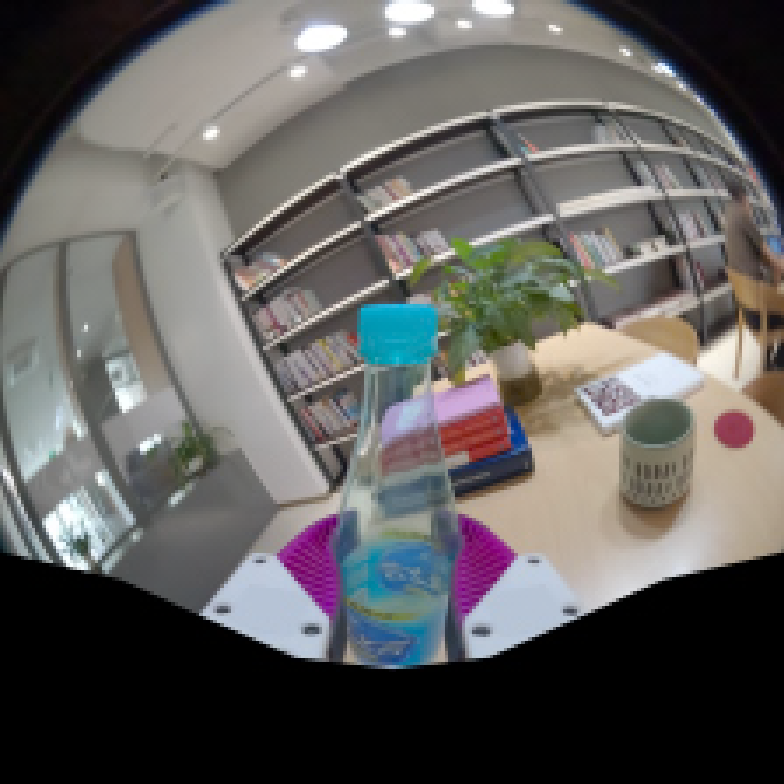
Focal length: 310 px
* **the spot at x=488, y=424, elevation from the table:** 9 centimeters
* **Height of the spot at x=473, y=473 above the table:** 3 centimeters
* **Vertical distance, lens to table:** 28 centimeters
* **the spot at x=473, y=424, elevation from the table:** 10 centimeters
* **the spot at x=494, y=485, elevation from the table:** 0 centimeters
